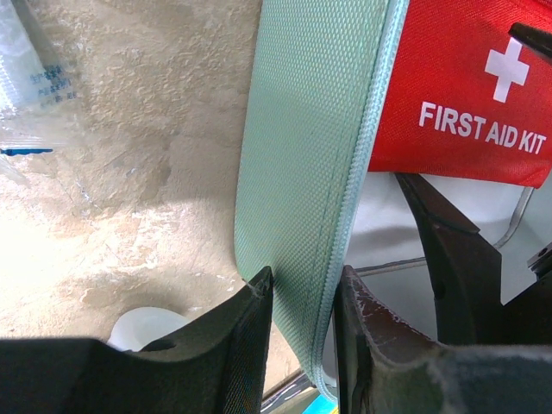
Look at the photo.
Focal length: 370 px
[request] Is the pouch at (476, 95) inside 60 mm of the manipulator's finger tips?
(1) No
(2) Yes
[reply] 1
